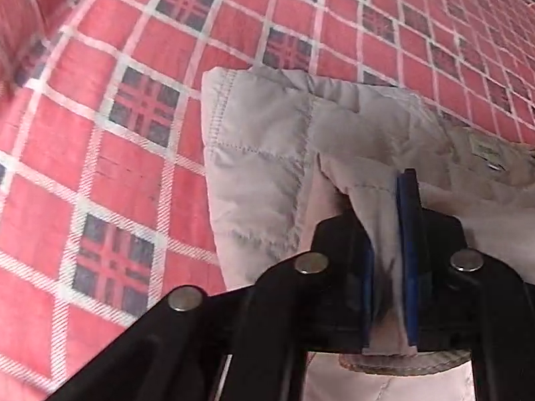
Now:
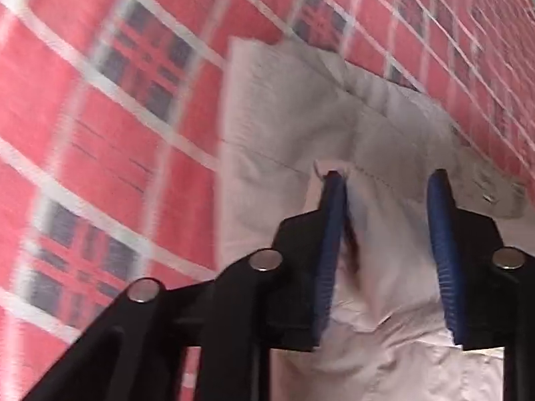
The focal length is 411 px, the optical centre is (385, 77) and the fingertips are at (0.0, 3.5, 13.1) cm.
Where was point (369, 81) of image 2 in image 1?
[337, 85]
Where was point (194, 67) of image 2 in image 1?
[181, 104]
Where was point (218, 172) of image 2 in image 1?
[206, 172]
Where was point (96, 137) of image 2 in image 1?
[113, 165]
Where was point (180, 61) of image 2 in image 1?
[171, 102]
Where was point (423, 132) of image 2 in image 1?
[400, 119]
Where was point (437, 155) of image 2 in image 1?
[420, 136]
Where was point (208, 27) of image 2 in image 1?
[188, 74]
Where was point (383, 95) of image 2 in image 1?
[353, 94]
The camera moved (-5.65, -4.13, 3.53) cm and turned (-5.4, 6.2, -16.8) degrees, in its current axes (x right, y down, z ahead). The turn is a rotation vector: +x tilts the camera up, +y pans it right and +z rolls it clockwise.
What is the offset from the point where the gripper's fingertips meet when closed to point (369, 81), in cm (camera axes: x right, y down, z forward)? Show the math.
Match in image 1: (337, 85)
Lens distortion: small
Without the rotation = (337, 85) rotated by (5.4, -6.2, 16.8) degrees = (297, 25)
Disparity in x = 297 - 369 = -72 px
Pixels from centre = 297 - 385 = -88 px
Depth = (focal length * move right - pixels from centre * move ahead) / disparity = (411 * (-5.65) - (-88) * 3.53) / (-72) = (-2322.15 - (-310.64)) / (-72) = -2011.51 / (-72) = 27.9 cm
Right of the camera = (x - centre x) * depth / focal length = (369 - 385) * 27.9 / 411 = -1.1 cm
Down from the camera = (y - centre y) * depth / focal length = (81 - 77) * 27.9 / 411 = 0.3 cm
Offset = (right, down, depth) - fingertips = (-1.1, 0.3, 27.9) - (0.0, 3.5, 13.1) = (-1.1, -3.2, 14.8) cm
Would closing now pinch that exact spot? no
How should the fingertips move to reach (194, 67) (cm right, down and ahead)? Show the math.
Match in image 1: (181, 104)
Lens distortion: large, but it has little effect on this depth
Without the rotation = (181, 104) rotated by (5.4, -6.2, 16.8) degrees = (128, -5)
Disparity in y = -5 - 67 = -72 px
Pixels from centre = -5 - 77 = -82 px
Depth = (focal length * move down - pixels from centre * move ahead) / disparity = (411 * (-4.13) - (-82) * 3.53) / (-72) = (-1697.43 - (-289.46)) / (-72) = -1407.97 / (-72) = 19.6 cm
Right of the camera ≈ -9.9 cm
Down from the camera ≈ -0.5 cm
Offset = (right, down, depth) - fingertips = (-9.9, -0.5, 19.6) - (0.0, 3.5, 13.1) = (-9.9, -4.0, 6.5) cm
Would closing now pinch that exact spot? no
